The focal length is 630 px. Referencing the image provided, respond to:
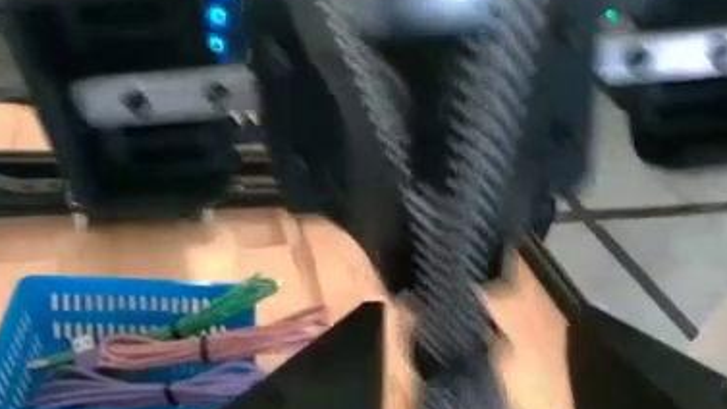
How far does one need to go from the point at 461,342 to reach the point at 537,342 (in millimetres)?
491

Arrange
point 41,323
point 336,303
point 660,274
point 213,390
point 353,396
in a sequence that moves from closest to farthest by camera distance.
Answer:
1. point 353,396
2. point 213,390
3. point 41,323
4. point 336,303
5. point 660,274

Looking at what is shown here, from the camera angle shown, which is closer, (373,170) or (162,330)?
(373,170)

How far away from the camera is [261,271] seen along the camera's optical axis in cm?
56.1

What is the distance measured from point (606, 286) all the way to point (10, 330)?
6.413 ft

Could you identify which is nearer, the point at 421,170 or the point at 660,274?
the point at 421,170

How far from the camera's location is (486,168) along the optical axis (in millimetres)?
92

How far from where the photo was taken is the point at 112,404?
387mm

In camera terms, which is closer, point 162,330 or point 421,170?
point 421,170

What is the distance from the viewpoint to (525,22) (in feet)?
0.309

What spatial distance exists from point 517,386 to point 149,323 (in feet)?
0.951

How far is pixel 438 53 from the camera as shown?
9.3 centimetres

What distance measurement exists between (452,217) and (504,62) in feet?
0.082

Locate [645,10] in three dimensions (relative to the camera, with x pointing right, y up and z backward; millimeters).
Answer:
(62, 43, -134)

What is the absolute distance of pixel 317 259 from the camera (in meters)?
0.590

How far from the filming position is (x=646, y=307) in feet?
6.553

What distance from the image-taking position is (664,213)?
251.8cm

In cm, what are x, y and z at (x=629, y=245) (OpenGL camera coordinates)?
(101.0, -15.6, -228.4)

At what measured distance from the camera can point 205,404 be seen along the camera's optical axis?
1.257 ft

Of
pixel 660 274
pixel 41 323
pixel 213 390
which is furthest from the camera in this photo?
pixel 660 274

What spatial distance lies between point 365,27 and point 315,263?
1.633ft

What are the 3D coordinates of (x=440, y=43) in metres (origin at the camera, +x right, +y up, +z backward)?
(0.012, 0.024, -0.093)
